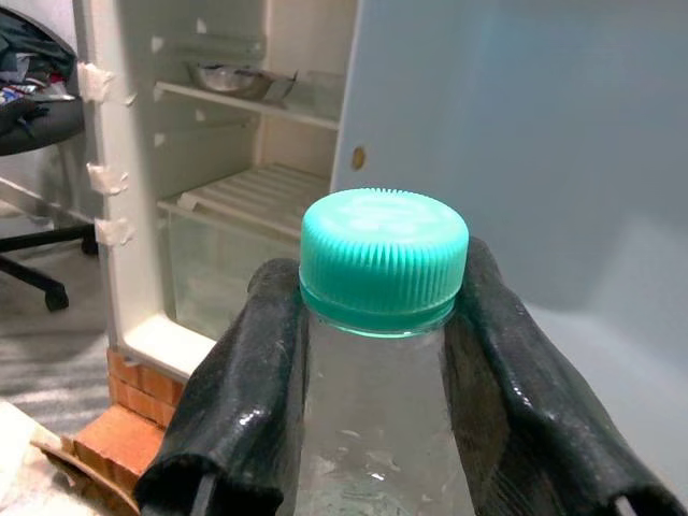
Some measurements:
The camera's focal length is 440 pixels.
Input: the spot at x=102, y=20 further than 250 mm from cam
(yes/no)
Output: yes
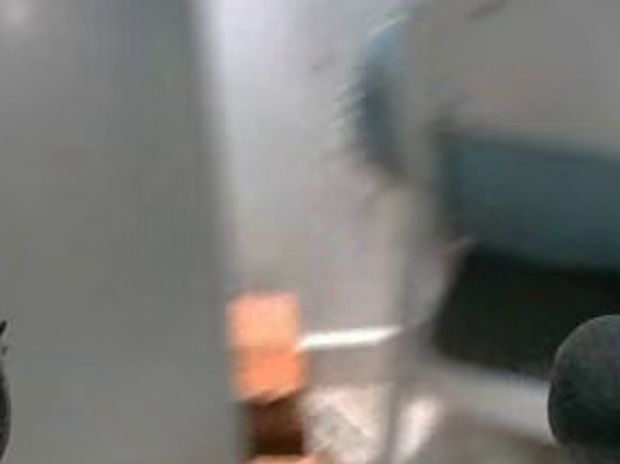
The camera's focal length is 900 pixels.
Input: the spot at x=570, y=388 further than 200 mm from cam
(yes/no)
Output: no
